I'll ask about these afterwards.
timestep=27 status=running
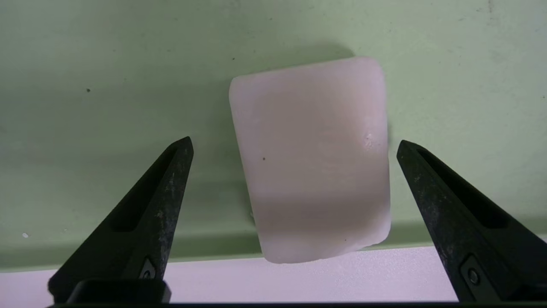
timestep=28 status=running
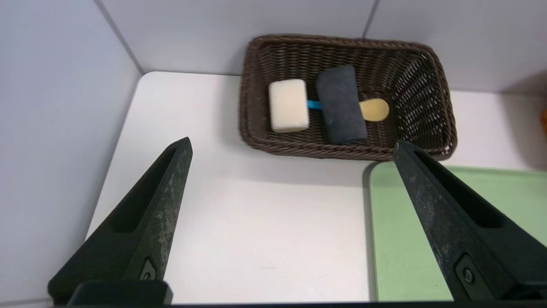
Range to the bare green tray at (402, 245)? approx. 40.4 cm
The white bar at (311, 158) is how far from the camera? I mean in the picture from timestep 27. approx. 10.8 cm
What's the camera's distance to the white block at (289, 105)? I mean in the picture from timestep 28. approx. 46.0 cm
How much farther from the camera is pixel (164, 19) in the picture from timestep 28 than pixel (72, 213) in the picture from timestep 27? 28.6 cm
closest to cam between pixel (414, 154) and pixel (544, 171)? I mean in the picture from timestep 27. pixel (414, 154)
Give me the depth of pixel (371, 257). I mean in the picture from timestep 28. approx. 39.9 cm
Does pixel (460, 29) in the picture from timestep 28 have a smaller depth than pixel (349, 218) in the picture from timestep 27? no
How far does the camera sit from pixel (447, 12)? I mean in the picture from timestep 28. approx. 38.2 cm
